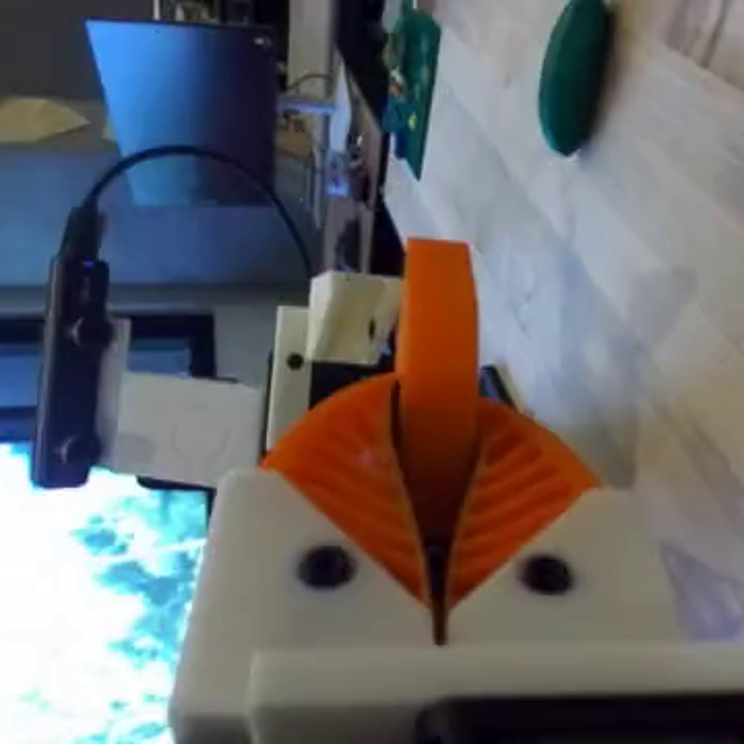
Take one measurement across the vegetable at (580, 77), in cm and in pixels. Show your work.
Actual span ≈ 3.5 cm
Edge pixels: (543, 69), (603, 82)
Span in the image = √((603 - 543)² + (82 - 69)²) = 61 px
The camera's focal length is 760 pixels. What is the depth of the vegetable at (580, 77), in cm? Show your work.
Distance = focal length × actual span / span in the image = 760 × 3.5 / 61 = 43.6 cm
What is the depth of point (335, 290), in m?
0.361
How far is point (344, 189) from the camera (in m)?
1.615
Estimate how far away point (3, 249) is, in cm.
285.0
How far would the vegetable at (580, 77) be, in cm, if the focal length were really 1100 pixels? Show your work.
Distance = focal length × actual span / span in the image = 1100 × 3.5 / 61 = 63.1 cm
